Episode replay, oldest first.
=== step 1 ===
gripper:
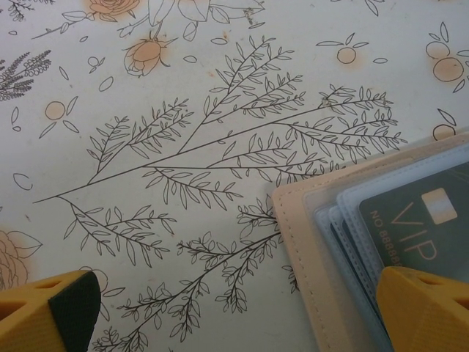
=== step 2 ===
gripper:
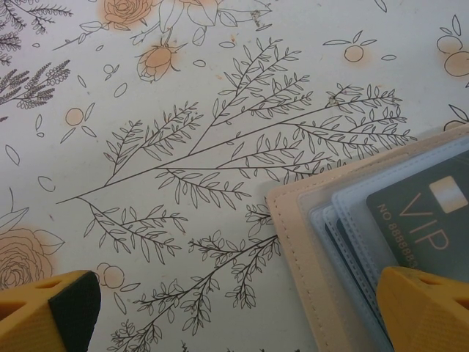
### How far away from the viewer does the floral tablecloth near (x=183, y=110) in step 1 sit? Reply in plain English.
The z-distance from the camera to the floral tablecloth near (x=183, y=110) in step 1 is 0.126 m.

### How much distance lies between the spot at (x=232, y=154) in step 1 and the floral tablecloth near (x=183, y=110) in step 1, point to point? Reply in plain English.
The segment joining the spot at (x=232, y=154) in step 1 and the floral tablecloth near (x=183, y=110) in step 1 has a length of 0.030 m.

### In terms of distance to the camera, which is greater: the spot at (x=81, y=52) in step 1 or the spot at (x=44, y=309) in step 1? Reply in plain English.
Of the pair the spot at (x=81, y=52) in step 1 and the spot at (x=44, y=309) in step 1, the one farther out is the spot at (x=81, y=52) in step 1.

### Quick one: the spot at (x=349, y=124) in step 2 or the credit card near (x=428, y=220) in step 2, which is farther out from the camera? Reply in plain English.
Comparing how far the credit card near (x=428, y=220) in step 2 and the spot at (x=349, y=124) in step 2 are from the camera, the farther is the spot at (x=349, y=124) in step 2.

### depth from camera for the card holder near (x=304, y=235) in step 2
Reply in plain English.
The camera sees the card holder near (x=304, y=235) in step 2 at a depth of 0.114 m.

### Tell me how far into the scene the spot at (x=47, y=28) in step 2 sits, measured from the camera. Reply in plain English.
From the look of it, the spot at (x=47, y=28) in step 2 is 0.151 m from the camera.

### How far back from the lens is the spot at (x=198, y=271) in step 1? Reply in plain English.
The spot at (x=198, y=271) in step 1 is at a depth of 0.112 m.

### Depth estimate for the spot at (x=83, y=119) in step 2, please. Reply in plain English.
The spot at (x=83, y=119) in step 2 has a depth from the camera of 0.137 m.

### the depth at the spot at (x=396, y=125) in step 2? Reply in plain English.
From where the picture was taken, the spot at (x=396, y=125) in step 2 is about 0.118 m away.

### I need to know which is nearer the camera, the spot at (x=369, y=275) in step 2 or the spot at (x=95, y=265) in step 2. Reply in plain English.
Weighing the spot at (x=369, y=275) in step 2 against the spot at (x=95, y=265) in step 2 for camera distance, the nearer is the spot at (x=369, y=275) in step 2.

